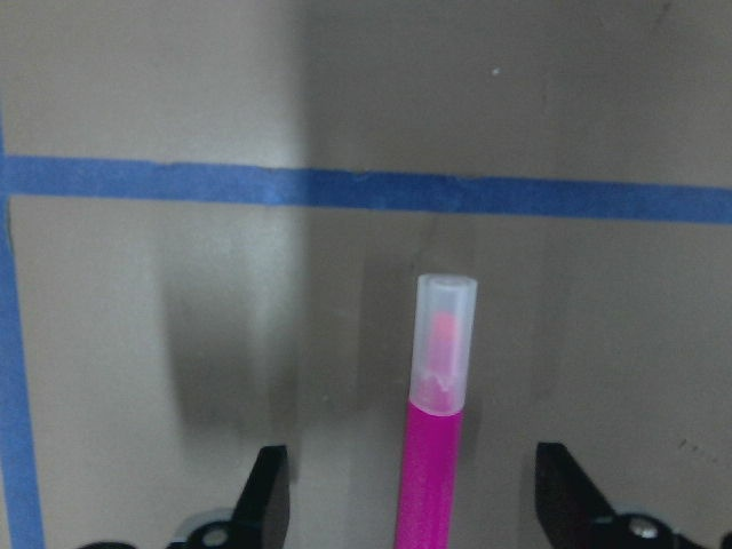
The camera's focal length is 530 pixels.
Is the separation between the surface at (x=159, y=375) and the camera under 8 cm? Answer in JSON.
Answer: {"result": false}
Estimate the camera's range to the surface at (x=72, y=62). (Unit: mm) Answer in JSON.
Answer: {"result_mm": 131}
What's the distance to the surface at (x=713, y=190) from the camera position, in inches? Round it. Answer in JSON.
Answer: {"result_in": 6}
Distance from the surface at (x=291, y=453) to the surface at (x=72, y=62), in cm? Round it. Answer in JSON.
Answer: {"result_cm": 12}
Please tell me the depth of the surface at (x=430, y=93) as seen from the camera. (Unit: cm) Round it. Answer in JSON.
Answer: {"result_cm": 14}
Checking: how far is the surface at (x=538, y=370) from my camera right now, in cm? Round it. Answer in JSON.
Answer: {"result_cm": 16}
